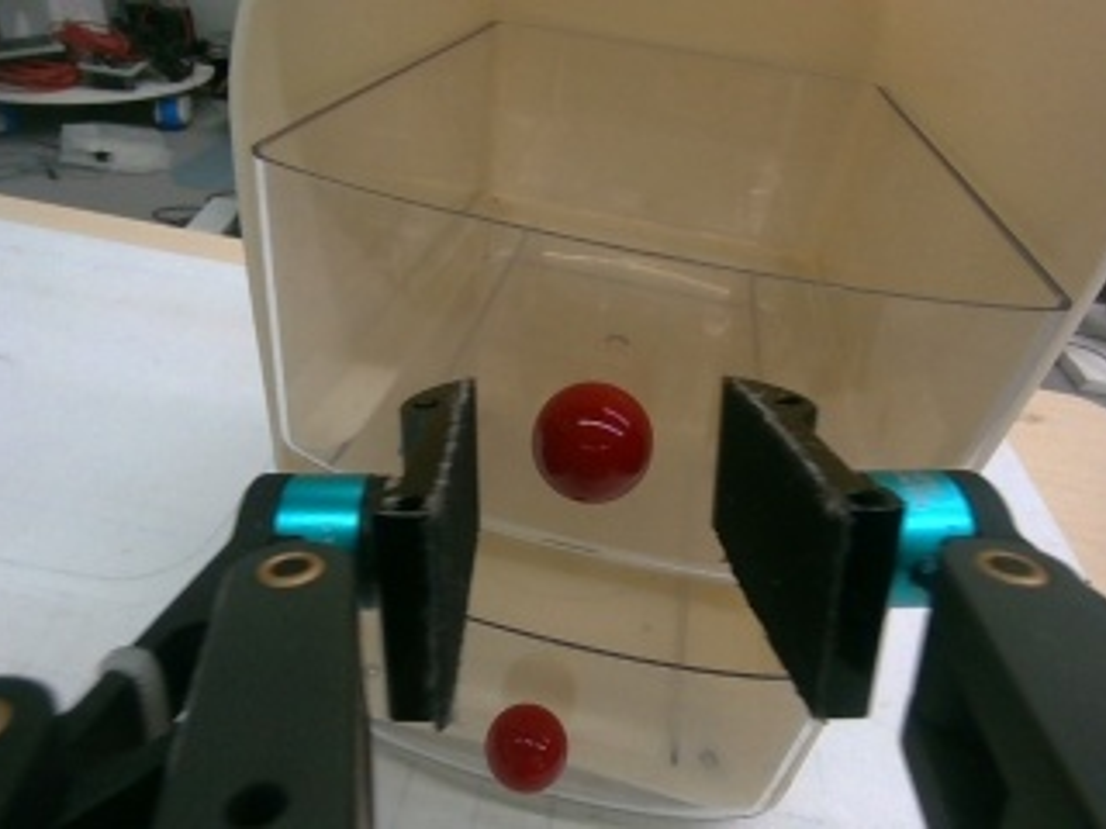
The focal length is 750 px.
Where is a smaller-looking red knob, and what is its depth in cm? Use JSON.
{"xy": [527, 744], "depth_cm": 15.1}
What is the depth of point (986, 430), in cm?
11.5
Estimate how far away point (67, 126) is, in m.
2.121
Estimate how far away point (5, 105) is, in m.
2.136
